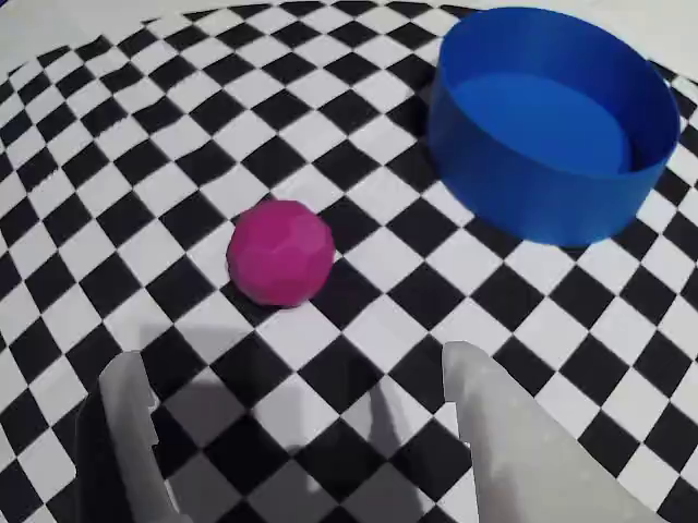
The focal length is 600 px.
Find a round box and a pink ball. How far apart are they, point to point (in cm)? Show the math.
Round box: at (553, 131), depth ~ 25.0 cm
Pink ball: at (281, 245), depth ~ 17.1 cm
Offset in the image plane ~ 11.5 cm
Depth offset = 25.0 - 17.1 = 7.9 cm
Straight-line distance = sqrt(offset in the image plane**2 + depth offset**2) = sqrt(11.5**2 + 7.9**2) = 14.0 cm
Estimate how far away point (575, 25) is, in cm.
23.7
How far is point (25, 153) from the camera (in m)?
0.226
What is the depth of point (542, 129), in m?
0.251
